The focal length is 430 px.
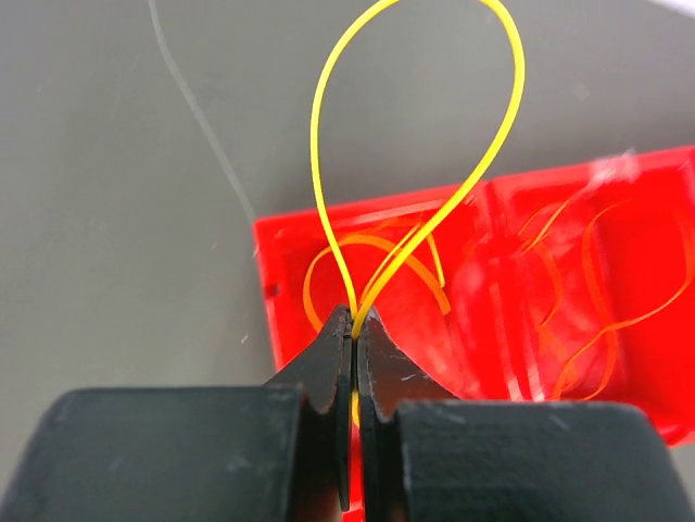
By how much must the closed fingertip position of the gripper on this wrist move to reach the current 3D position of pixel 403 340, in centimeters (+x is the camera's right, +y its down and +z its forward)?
(3.3, 3.4, 13.5)

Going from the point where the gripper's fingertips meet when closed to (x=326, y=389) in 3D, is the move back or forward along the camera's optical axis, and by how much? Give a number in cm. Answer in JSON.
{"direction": "back", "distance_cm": 7.3}

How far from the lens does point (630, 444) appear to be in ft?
0.102

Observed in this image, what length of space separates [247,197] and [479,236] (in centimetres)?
15.3

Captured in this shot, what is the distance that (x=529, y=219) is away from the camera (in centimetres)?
28.6

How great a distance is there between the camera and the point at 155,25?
0.930 ft

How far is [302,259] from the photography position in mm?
277

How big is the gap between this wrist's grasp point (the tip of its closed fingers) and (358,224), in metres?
0.072

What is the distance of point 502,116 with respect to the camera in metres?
0.302

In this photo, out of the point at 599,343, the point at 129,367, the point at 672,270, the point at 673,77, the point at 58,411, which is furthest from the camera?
the point at 673,77

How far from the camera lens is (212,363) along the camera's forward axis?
0.899ft

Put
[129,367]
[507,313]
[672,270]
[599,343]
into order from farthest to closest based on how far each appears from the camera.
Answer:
[599,343]
[129,367]
[672,270]
[507,313]

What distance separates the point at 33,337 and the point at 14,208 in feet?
0.274

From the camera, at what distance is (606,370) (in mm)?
295

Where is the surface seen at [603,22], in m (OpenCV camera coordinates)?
(0.188, -0.180, 0.315)

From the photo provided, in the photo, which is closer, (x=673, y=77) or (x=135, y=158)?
(x=135, y=158)

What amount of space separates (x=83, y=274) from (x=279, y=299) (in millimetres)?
152

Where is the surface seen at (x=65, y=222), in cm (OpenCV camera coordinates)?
(-18.5, -2.5, 27.1)

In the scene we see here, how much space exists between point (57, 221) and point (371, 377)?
0.274m

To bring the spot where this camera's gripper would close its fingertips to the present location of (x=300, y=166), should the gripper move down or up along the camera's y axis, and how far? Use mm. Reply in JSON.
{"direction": "up", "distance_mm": 83}

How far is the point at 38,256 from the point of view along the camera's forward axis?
26.8 centimetres

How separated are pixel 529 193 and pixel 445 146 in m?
0.093

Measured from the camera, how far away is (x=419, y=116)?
0.296m

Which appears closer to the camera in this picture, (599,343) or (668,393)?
(668,393)

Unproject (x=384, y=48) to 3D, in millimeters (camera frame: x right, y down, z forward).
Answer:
(22, -150, 297)

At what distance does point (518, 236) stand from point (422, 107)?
0.130m

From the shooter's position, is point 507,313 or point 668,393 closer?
point 507,313
